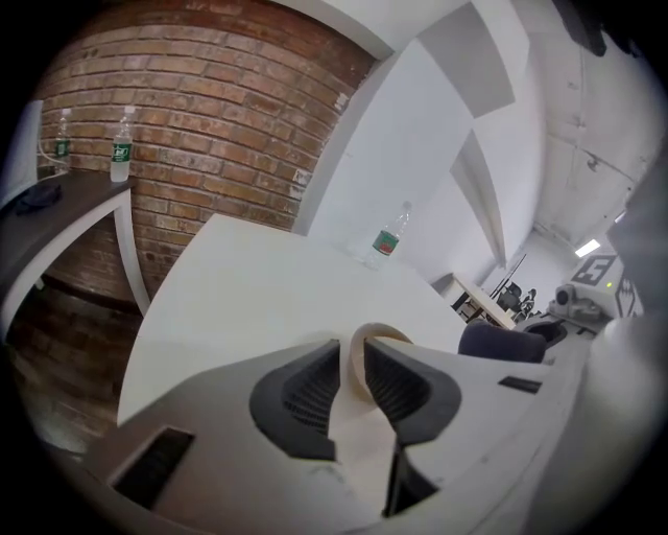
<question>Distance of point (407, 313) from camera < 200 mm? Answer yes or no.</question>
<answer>no</answer>
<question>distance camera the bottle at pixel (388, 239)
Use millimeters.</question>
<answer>441 mm</answer>
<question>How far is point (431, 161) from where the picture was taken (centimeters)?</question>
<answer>45.8 cm</answer>
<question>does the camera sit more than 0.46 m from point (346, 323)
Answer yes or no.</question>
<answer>no</answer>
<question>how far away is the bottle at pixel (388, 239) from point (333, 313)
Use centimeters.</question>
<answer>28.1 cm</answer>
